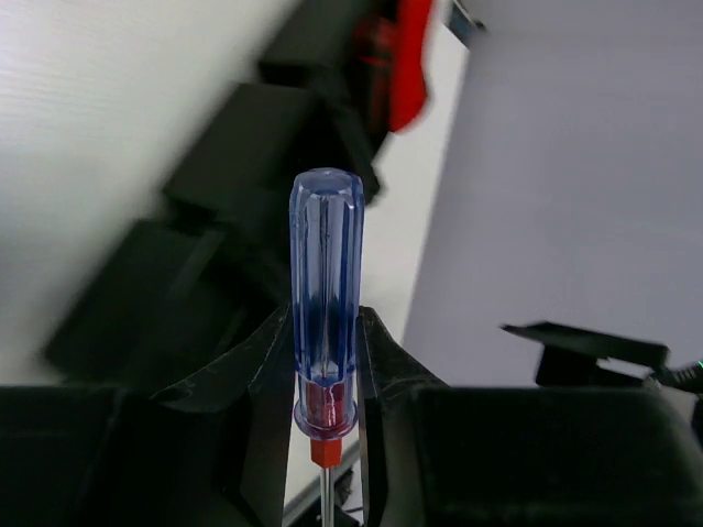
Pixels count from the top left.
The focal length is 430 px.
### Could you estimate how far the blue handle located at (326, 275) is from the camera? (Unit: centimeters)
Roughly 12.4 centimeters

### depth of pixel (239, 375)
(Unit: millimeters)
Roughly 85 millimeters

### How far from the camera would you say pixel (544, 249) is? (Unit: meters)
Roughly 0.719 meters

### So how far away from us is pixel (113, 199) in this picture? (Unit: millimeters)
Roughly 259 millimeters

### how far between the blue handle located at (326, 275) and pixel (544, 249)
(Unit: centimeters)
Roughly 68.0 centimeters

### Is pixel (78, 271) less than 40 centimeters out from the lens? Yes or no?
Yes

